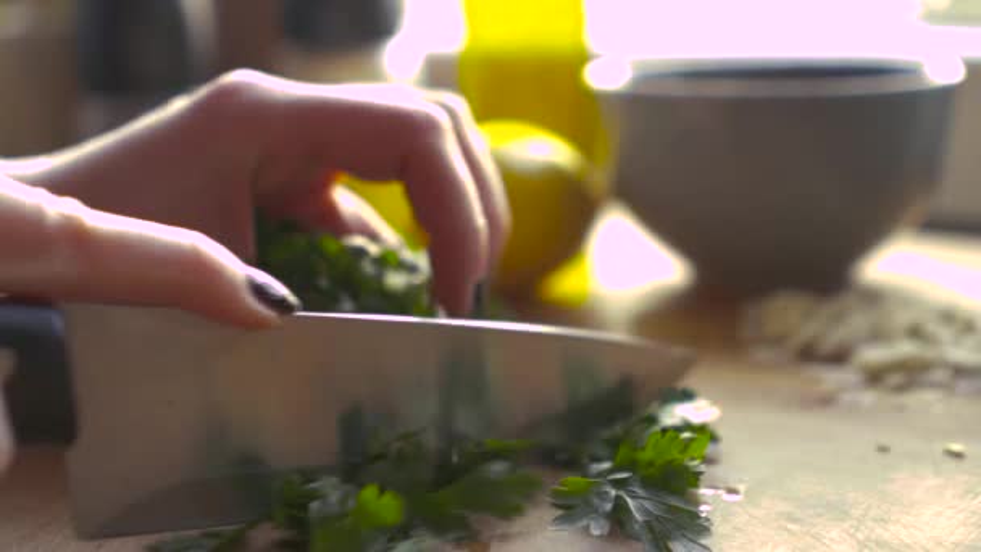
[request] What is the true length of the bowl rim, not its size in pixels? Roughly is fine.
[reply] 16 cm
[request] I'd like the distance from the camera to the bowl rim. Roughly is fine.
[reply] 69 cm
